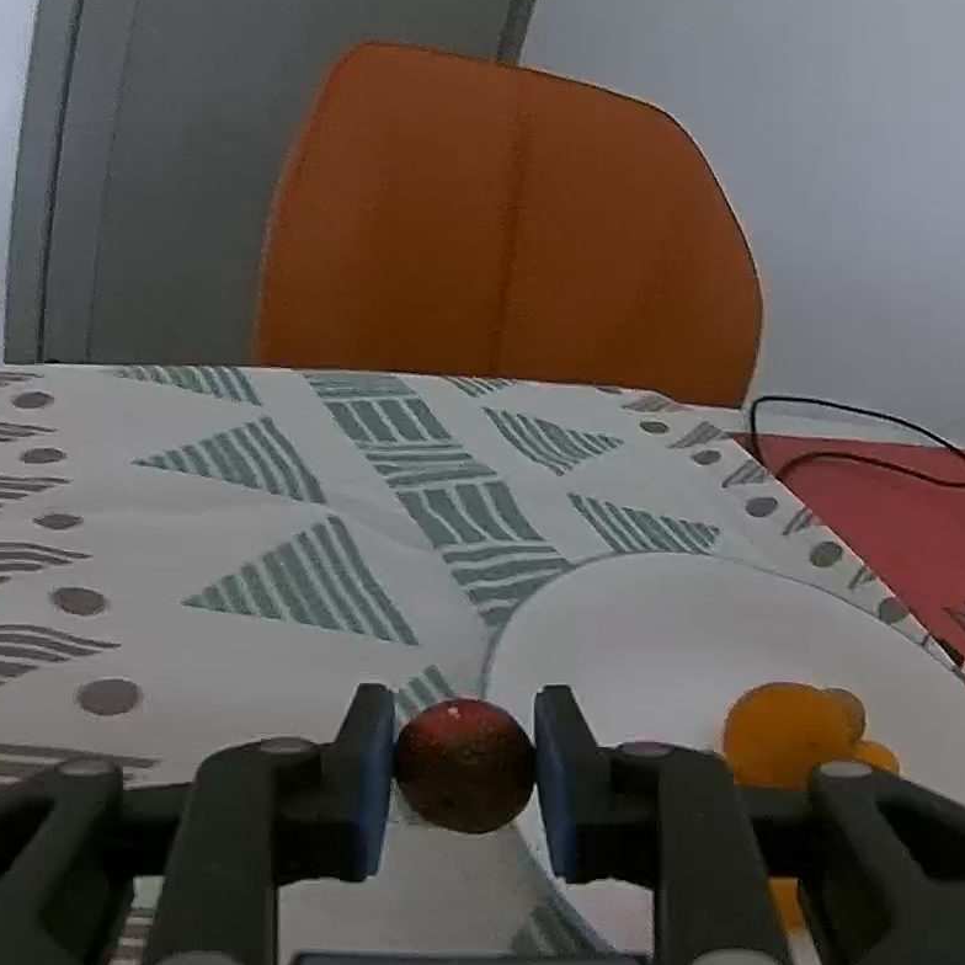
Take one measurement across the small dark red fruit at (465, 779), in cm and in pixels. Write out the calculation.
Physical size ≈ 2.0 cm
Edges: (465, 698), (465, 833)
Size in pixels = 833 - 698 = 135 px
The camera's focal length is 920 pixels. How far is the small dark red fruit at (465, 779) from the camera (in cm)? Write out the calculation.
Depth = focal length · physical size / size in pixels = 920 · 2.0 / 135 = 13.6 cm
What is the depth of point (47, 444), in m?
0.351
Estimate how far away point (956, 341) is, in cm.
88.9
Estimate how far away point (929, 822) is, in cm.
8.3
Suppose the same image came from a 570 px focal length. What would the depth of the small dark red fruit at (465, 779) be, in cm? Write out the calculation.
Depth = focal length · physical size / size in pixels = 570 · 2.0 / 135 = 8.4 cm
